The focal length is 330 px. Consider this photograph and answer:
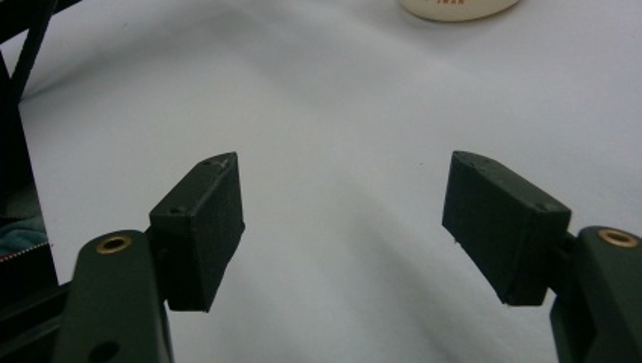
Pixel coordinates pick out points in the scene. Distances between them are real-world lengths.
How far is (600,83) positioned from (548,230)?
164mm

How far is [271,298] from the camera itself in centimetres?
15.0

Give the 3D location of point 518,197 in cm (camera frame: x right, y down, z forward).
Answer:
(4.4, 0.4, 7.3)

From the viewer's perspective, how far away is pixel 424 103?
20.0 centimetres

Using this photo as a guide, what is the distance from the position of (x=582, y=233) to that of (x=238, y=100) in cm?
22.3

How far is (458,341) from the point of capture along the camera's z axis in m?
0.123

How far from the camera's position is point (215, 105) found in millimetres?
248

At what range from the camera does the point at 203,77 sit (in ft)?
0.900

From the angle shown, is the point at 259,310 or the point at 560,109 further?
the point at 560,109

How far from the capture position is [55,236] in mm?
206

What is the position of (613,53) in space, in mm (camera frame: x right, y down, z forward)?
(170, -74, 189)

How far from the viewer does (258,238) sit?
0.171m

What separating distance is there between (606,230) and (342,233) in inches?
4.18

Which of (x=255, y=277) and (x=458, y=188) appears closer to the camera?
(x=458, y=188)

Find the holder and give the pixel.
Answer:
(458, 8)

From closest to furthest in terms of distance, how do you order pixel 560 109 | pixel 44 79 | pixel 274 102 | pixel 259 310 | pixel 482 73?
pixel 259 310, pixel 560 109, pixel 482 73, pixel 274 102, pixel 44 79

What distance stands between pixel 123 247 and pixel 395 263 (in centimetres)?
11.0

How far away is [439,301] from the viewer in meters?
0.132
